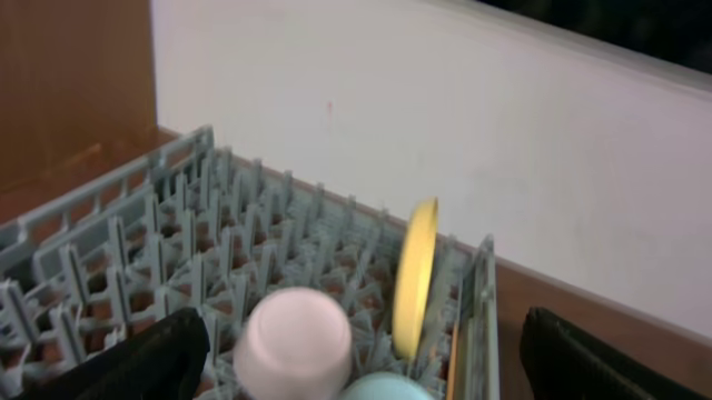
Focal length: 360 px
Q1. depth of the spot at pixel 284,105 relative to the spot at pixel 477,331, how much more
Report lengths in centimeters. Just the number.
A1. 22.4

Q2. Compute the depth of the spot at pixel 274,303 in camera coordinates. Report lengths in centimeters. Just the number.
A2. 35.3

Q3. Where along the depth axis is the spot at pixel 639,175, counting from the camera, in centimeters? Just the number.
A3. 54.2

